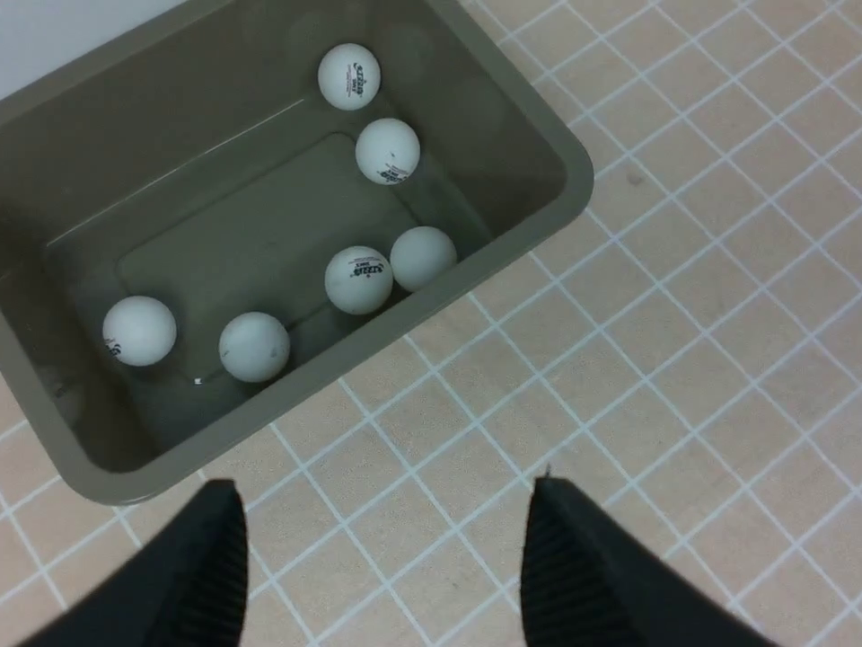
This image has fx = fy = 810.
Give your best guess for how wide the ball at <141, 329> is. (Unit: centimetres) Digits only.
3.9
How far from the camera would you say the ball at <141, 329> is, in centimetres? Digits only.
44.8
